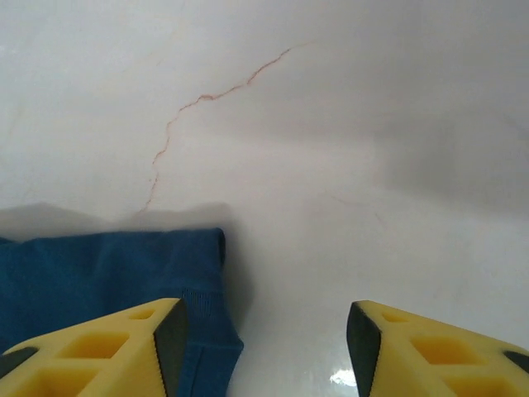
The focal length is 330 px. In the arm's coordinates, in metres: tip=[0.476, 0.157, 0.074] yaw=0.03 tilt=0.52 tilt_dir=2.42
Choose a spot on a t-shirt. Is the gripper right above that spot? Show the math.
T-shirt: at (116, 265)
Spot straight below the gripper: (314, 260)
Gap right in the picture ≈ -0.107 m
Gap up in the picture ≈ -0.014 m
Picture right, in the arm's axes = (cos(yaw), sin(yaw)) = (cos(0.03), sin(0.03)) = (1.000, 0.030)
Picture up, in the arm's axes = (-sin(yaw), cos(yaw)) = (-0.030, 1.000)
Move = gap right · picture right + gap up · picture up = -0.107 · (1.000, 0.030) + (-0.014) · (-0.030, 1.000) = (-0.107, -0.017) m
New position = tip + move = (0.476, 0.157) + (-0.107, -0.017) = (0.369, 0.140) m
Length of the move = √((-0.107)² + (-0.017)²) = 0.108 m
Lined up (within 0.02 m)? 0.108 ≥ 0.02, so no
